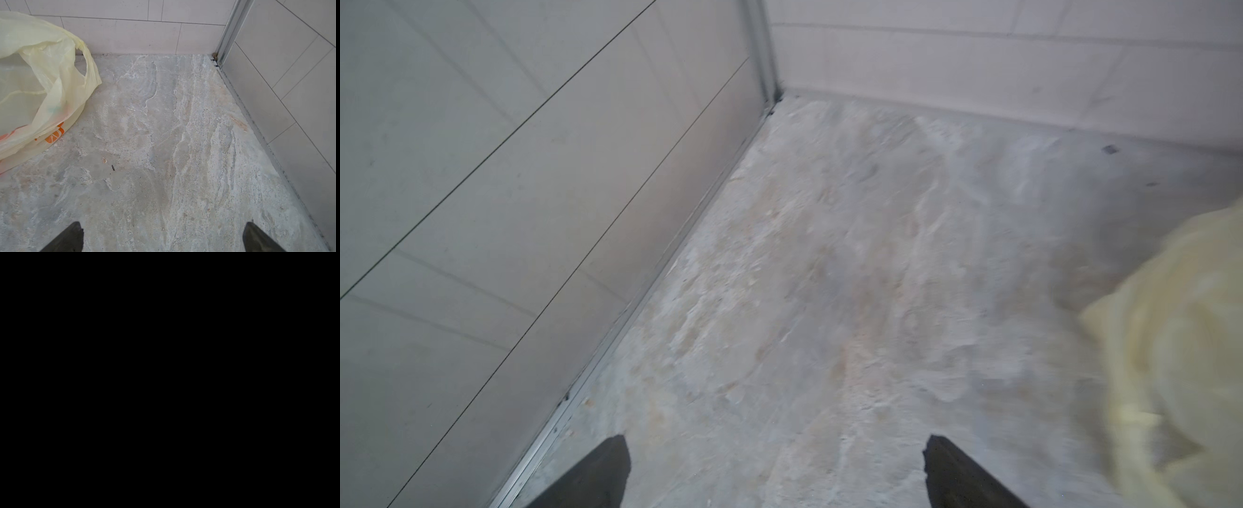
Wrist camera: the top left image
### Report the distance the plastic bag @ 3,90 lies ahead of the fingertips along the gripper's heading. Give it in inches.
Around 11.2 inches forward.

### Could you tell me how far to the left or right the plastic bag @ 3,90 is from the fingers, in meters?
0.326 meters to the left, approximately.

